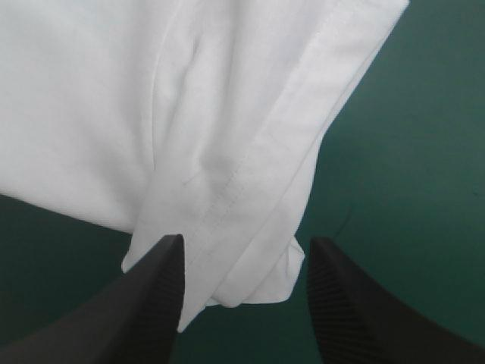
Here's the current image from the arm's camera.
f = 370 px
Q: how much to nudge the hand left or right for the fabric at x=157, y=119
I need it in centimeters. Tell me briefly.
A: About 4.1 centimeters to the left, I think.
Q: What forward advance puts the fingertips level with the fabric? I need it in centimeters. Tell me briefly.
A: Close to 6.6 centimeters.
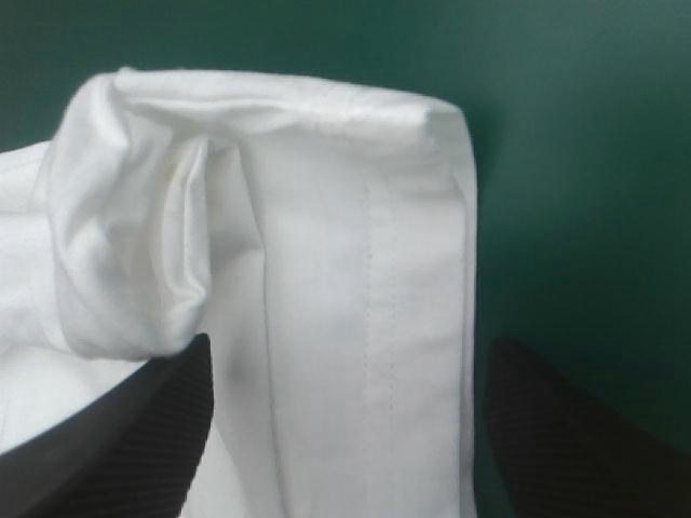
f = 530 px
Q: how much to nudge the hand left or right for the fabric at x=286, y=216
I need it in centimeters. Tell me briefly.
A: About 1.6 centimeters to the left, I think.
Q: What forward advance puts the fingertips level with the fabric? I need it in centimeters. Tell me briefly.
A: Close to 2.6 centimeters.
